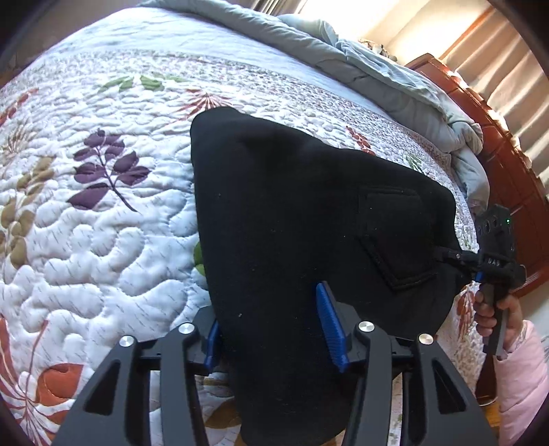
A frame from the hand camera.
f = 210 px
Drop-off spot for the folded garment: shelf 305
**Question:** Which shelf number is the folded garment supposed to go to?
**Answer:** It should go to shelf 305.

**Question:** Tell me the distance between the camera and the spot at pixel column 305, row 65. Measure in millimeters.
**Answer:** 556

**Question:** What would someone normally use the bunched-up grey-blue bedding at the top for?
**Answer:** keeping warm in bed

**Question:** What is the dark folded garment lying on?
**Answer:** a quilted floral bedspread

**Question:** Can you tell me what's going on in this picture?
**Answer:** Black gripper jaws reach toward a dark piece of clothing on a leaf-patterned quilted bed, while a hand holds another black gripper at the right.

